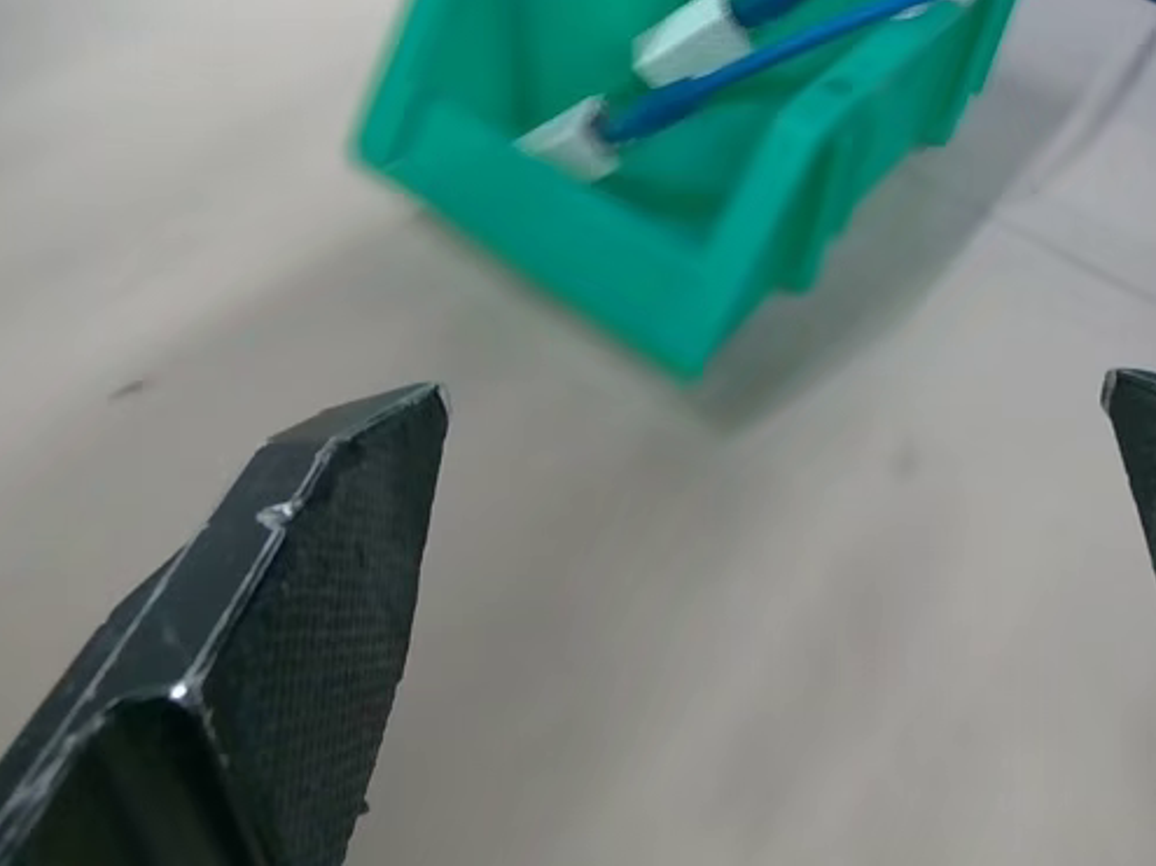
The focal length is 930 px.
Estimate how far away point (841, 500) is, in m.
0.220
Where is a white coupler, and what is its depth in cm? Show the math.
Pixel: (697, 36)
Opposite edges: (635, 71), (733, 18)
Apparent size = √((733 - 635)² + (71 - 18)²) = 111 px
True size ≈ 3.5 cm
Depth = focal length × true size / apparent size = 930 × 3.5 / 111 = 29.3 cm
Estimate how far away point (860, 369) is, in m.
0.246
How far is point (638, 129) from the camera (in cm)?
26.3
